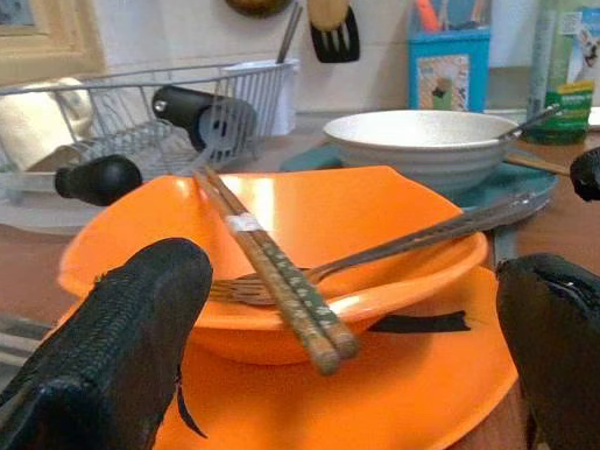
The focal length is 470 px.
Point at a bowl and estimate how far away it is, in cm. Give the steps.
Position in the image: (470, 147)
Opposite edges: (334, 145), (502, 157)
Apparent size = √((502 − 334)² + (157 − 145)²) = 168 px
Physical size ≈ 12.7 cm
Distance from the camera = focal length × physical size ÷ apparent size = 470 × 12.7 ÷ 168 = 35.5 cm
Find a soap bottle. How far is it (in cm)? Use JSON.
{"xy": [571, 21], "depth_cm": 54.8}
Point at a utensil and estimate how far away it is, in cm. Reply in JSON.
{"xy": [247, 289], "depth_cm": 25.7}
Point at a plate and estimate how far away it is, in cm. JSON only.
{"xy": [291, 430], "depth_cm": 17.6}
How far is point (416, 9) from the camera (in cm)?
62.8
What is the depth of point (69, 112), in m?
0.486
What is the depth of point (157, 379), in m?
0.076
